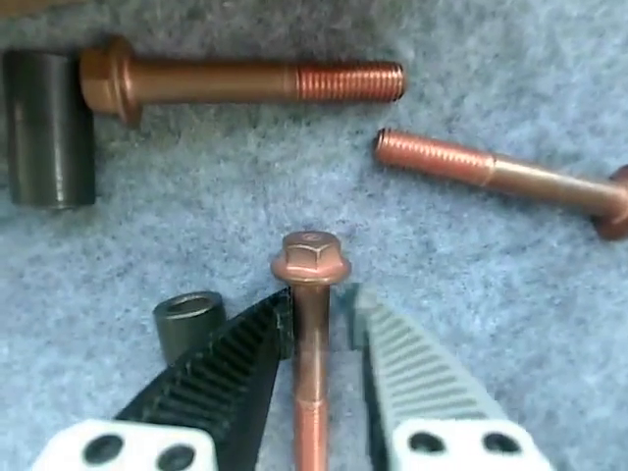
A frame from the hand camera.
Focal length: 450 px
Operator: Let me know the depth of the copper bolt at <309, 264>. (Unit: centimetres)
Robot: 10.1
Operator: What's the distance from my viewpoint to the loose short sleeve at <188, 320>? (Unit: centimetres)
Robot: 10.9
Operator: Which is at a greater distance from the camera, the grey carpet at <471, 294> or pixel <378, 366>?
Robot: grey carpet at <471, 294>
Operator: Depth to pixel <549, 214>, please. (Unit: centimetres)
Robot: 11.8
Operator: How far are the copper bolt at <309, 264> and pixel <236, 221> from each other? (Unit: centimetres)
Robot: 2.2
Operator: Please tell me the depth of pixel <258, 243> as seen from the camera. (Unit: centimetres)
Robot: 11.2
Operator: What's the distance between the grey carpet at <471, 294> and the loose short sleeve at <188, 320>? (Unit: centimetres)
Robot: 7.5
